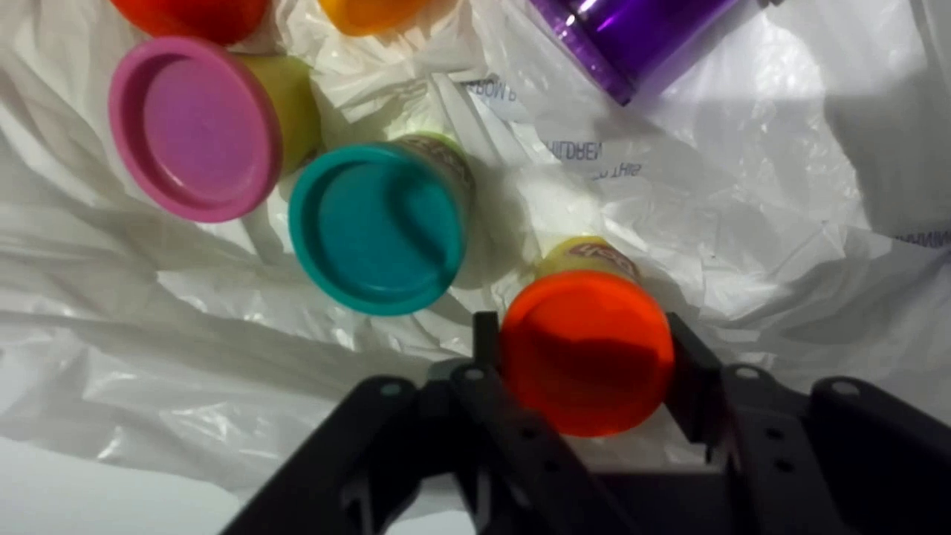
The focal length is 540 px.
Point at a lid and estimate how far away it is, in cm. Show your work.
Position in the image: (586, 357)
Edges: (579, 270), (596, 437)
Apparent span = sqrt((596 - 579)^2 + (437 - 270)^2) = 168 px
Actual span: about 4.5 cm
Distance = focal length * actual span / apparent span = 540 * 4.5 / 168 = 14.5 cm
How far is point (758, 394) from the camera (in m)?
0.12
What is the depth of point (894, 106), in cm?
15.8
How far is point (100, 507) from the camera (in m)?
0.34
